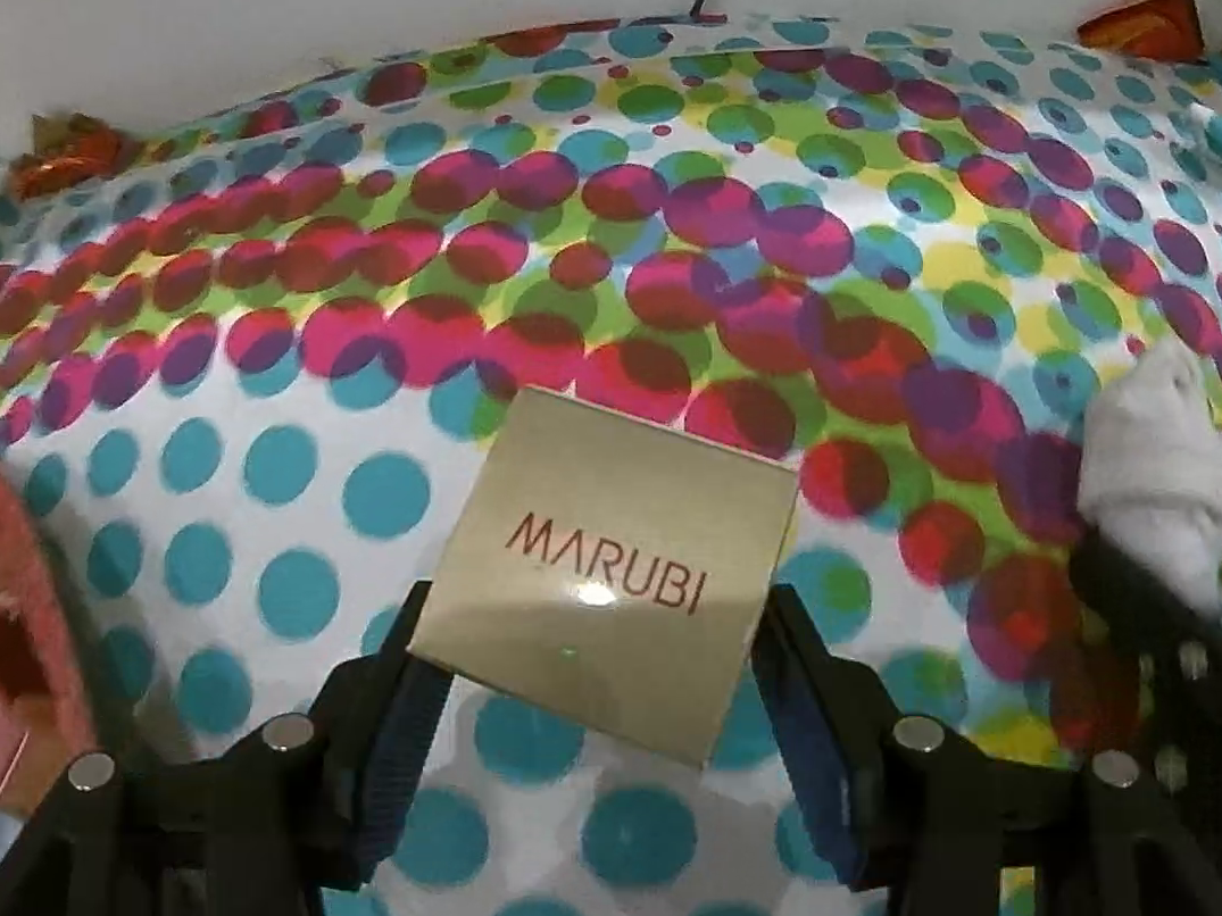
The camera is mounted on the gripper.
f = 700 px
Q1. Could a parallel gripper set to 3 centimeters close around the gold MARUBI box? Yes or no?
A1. No

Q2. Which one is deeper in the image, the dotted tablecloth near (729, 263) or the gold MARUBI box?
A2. The dotted tablecloth

